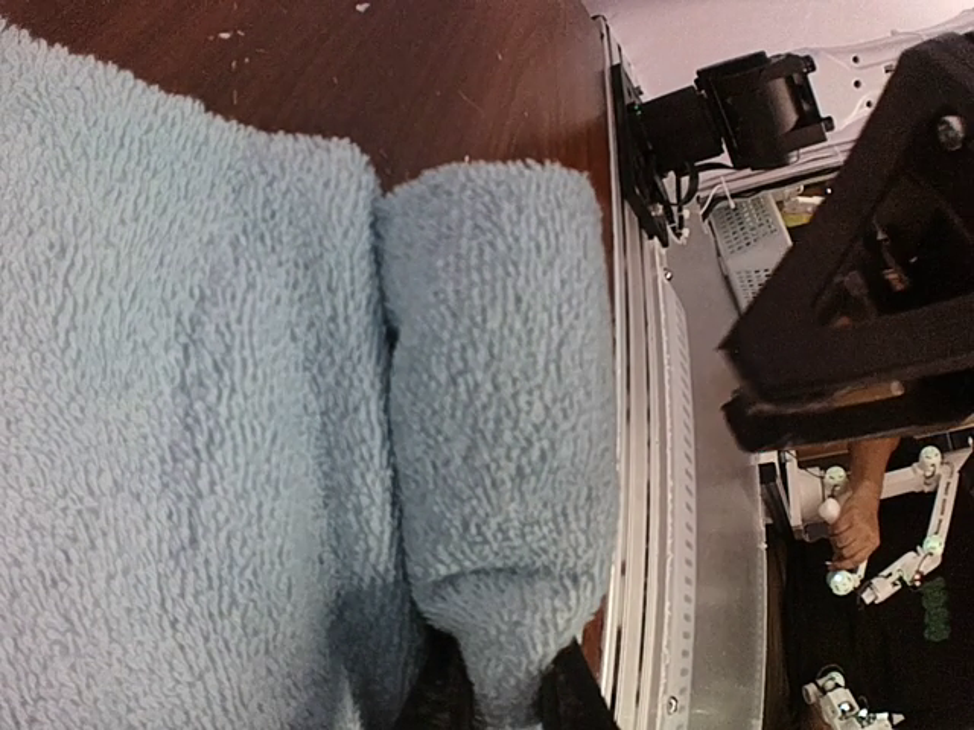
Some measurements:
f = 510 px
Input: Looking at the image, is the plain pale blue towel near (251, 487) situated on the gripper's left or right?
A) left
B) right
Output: A
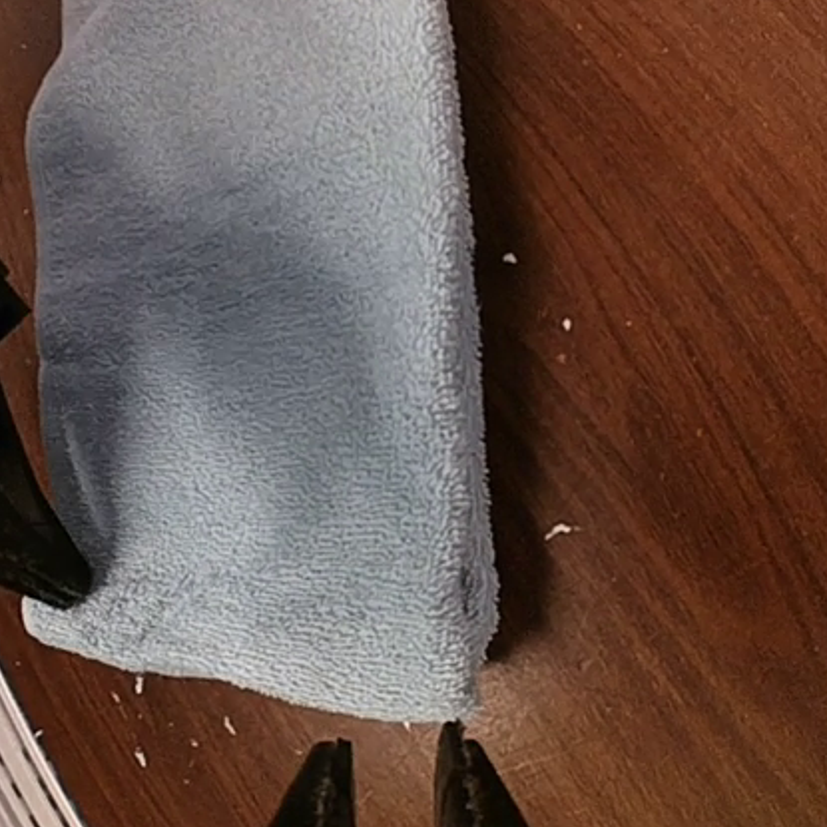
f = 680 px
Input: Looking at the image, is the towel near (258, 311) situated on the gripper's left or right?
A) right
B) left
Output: B
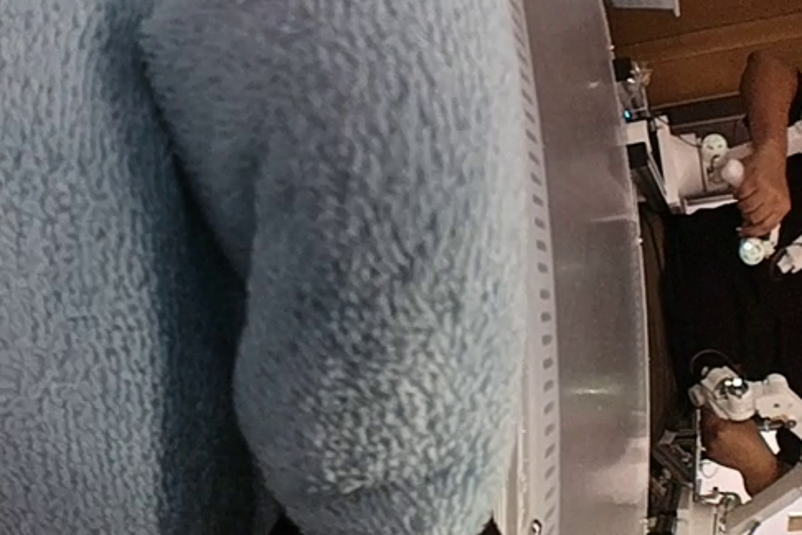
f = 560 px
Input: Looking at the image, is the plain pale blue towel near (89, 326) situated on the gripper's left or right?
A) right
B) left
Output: B
